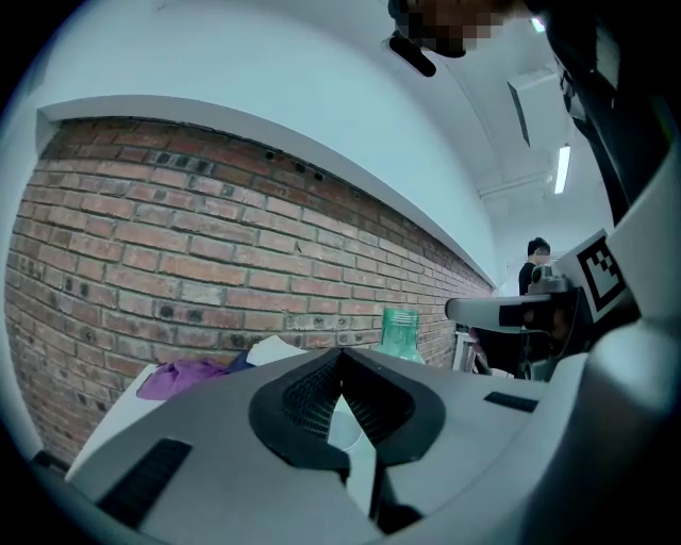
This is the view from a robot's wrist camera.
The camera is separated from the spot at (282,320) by 460 millimetres.
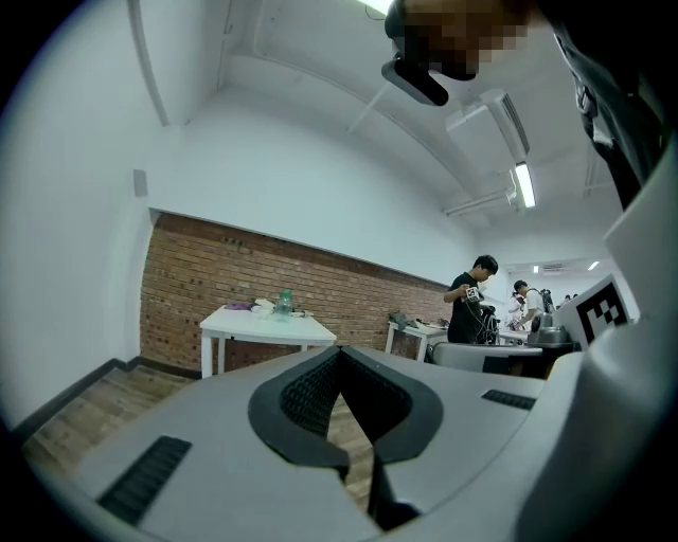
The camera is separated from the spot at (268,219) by 1299 millimetres.
